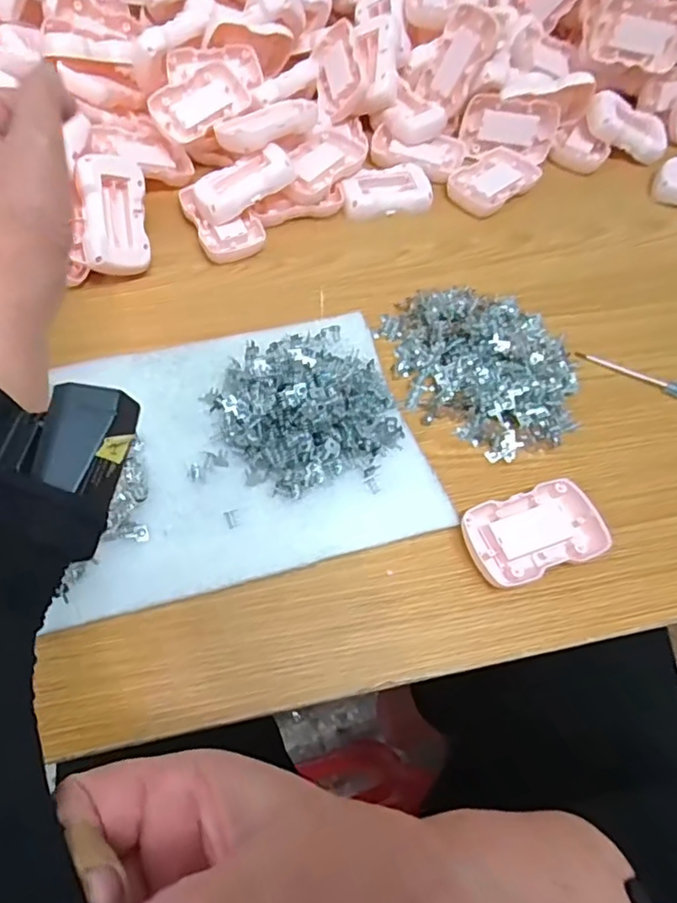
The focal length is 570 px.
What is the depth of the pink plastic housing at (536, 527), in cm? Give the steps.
Edges: (470, 556), (597, 510)
Actual size ≈ 8.7 cm
Size in the image = √((597 - 470)² + (556 - 510)²) = 135 px
Distance from the camera = focal length · actual size / size in the image = 570 · 8.7 / 135 = 36.7 cm
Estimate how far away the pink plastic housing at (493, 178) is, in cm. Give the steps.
Edges: (455, 204), (525, 157)
Actual size ≈ 8.0 cm
Size in the image = √((525 - 455)² + (204 - 157)²) = 84 px
Distance from the camera = focal length · actual size / size in the image = 570 · 8.0 / 84 = 54.3 cm
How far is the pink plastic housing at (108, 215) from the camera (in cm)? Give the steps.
Edges: (107, 154), (119, 277)
Actual size ≈ 9.6 cm
Size in the image = √((119 - 107)² + (277 - 154)²) = 124 px
Distance from the camera = focal length · actual size / size in the image = 570 · 9.6 / 124 = 44.1 cm
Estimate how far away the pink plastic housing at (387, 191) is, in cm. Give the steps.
Edges: (343, 197), (431, 186)
Actual size ≈ 8.2 cm
Size in the image = √((431 - 343)² + (197 - 186)²) = 89 px
Distance from the camera = focal length · actual size / size in the image = 570 · 8.2 / 89 = 52.5 cm
